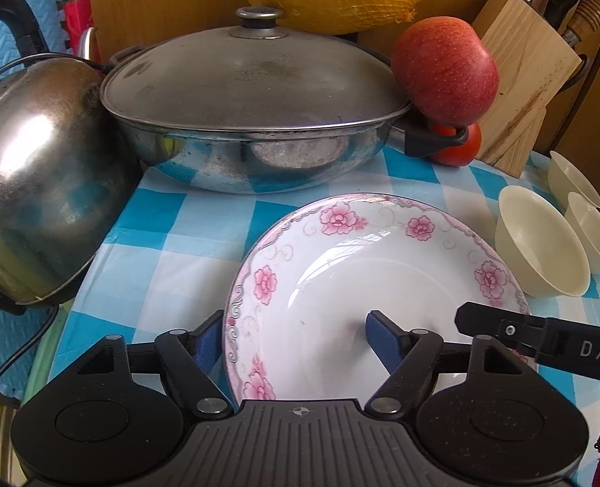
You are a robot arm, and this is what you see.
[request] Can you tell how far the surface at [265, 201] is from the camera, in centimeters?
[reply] 21.9 cm
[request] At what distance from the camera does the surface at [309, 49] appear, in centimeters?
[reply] 18.3 cm
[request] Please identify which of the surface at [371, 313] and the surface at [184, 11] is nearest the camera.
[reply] the surface at [371, 313]
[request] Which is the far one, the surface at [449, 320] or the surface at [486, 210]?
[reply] the surface at [486, 210]
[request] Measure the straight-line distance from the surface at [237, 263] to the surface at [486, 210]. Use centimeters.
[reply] 23.6 cm
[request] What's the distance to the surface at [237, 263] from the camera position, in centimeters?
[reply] 18.5 cm
